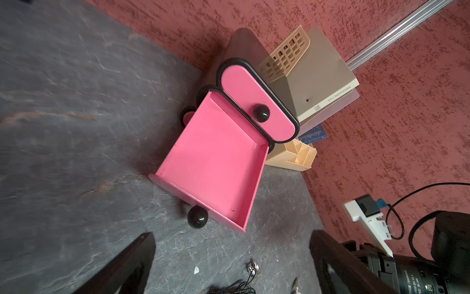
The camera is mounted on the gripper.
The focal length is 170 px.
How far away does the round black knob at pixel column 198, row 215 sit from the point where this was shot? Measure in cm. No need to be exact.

24

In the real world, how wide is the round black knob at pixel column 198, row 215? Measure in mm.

30

